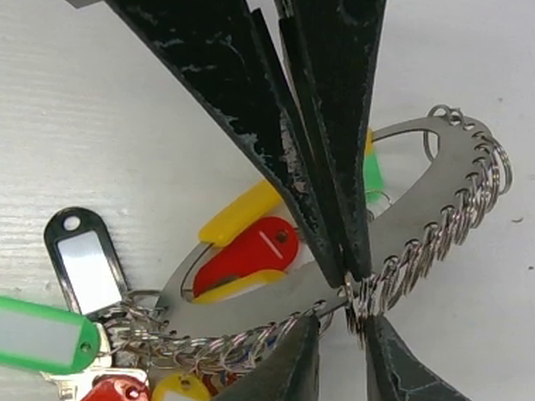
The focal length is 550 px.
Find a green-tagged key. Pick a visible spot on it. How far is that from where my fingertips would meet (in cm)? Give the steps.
Where the fingertips would meet: at (343, 325), depth ≈ 14.9 cm
Green-tagged key: at (0, 331), depth ≈ 18.5 cm
Ahead = object depth - fingertip depth = 18.5 - 14.9 = 3.6 cm
Right of the fingertips ≈ -11.7 cm
Down from the fingertips ≈ 0.6 cm
Distance = √(ahead² + right² + down²) = √(3.6² + (-11.7)² + 0.6²) = 12.3 cm
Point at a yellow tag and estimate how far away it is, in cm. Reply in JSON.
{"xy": [178, 394], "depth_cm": 19.3}
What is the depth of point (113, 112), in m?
0.22
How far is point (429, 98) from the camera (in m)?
0.27
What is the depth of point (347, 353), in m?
0.22
